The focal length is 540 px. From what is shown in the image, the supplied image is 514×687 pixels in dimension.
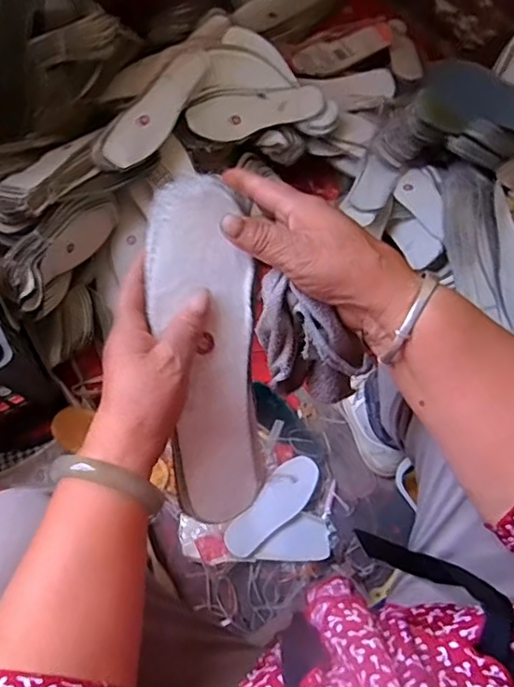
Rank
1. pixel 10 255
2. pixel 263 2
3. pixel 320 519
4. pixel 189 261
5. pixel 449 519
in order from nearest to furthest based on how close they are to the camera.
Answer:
pixel 189 261, pixel 449 519, pixel 10 255, pixel 320 519, pixel 263 2

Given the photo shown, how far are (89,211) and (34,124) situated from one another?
211 millimetres

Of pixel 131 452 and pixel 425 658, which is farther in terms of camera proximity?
pixel 131 452

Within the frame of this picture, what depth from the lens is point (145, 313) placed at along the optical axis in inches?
14.10

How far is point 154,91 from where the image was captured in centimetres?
81.7

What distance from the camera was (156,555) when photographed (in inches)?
30.21

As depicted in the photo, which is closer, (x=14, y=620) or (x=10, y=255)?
(x=14, y=620)

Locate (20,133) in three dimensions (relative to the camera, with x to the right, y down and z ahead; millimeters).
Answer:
(-393, -346, 880)

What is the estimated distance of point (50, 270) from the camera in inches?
29.25

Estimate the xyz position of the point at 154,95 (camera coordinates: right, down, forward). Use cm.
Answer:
(-15.4, -36.6, 80.8)

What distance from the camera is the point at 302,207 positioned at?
13.68 inches

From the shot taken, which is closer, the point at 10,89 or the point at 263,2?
the point at 10,89

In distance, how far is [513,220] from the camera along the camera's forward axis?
0.828 m

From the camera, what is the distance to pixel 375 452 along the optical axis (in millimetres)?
800

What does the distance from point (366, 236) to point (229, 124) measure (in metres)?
0.628

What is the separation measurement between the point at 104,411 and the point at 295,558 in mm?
538

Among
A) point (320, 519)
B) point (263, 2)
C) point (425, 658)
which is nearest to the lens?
point (425, 658)

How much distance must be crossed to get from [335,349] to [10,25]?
0.794 metres

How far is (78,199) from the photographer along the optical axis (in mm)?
789

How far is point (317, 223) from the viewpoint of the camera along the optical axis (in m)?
0.338

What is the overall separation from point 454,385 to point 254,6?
99.8cm

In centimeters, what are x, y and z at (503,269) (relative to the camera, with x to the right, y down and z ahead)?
(33.9, -10.1, 78.0)

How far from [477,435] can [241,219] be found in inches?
7.63
